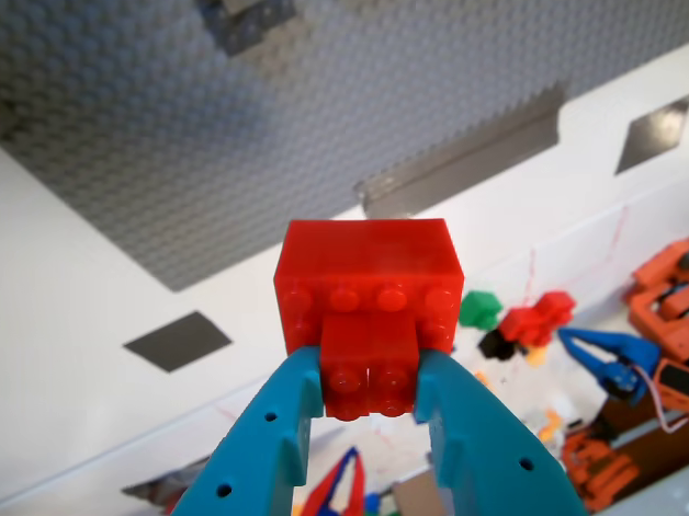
How far is the point at (606,374) from where the picture was taken? [inches] Digits only.
16.4
depth from camera for the point at (645,317)
[inches] Digits only.
15.9
Under 37 inches from the camera, the point at (657,291)?
Yes.
If I'm looking through this camera, how far away is the point at (670,343)? [inches] Digits only.
15.0
Checking: how far is the point at (657,291) from the point at (645,317)? [inches] Digits only.
1.3
